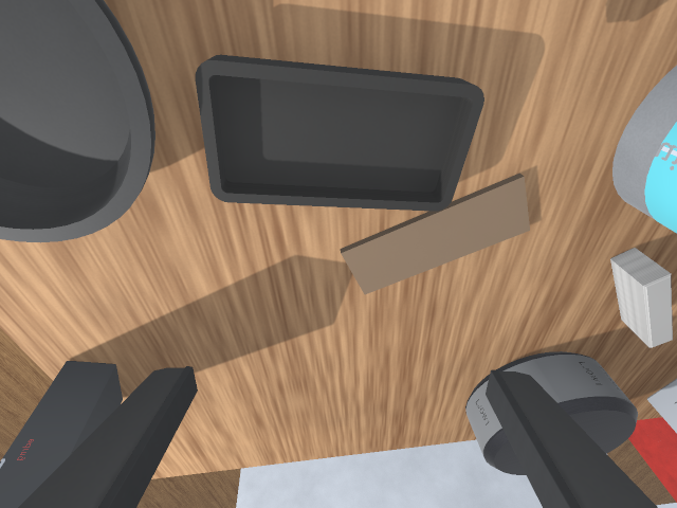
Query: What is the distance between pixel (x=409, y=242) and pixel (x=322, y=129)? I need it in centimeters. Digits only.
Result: 5.6
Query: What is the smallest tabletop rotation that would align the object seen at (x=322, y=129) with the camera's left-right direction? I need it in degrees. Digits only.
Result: 6
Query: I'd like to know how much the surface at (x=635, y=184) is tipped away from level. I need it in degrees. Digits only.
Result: 90
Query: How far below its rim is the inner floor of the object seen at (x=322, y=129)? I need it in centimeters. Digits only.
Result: 0.8
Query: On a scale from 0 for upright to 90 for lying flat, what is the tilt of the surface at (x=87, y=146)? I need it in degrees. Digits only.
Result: 90
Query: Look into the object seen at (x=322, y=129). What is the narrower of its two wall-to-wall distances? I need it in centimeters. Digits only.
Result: 3.3
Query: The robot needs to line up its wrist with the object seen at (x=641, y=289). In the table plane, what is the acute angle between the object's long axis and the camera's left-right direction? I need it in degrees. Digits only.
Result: 56
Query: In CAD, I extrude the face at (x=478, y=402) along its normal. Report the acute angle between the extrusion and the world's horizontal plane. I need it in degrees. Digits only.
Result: 0
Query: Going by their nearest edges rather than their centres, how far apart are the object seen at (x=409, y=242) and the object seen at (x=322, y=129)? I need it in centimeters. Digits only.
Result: 0.6
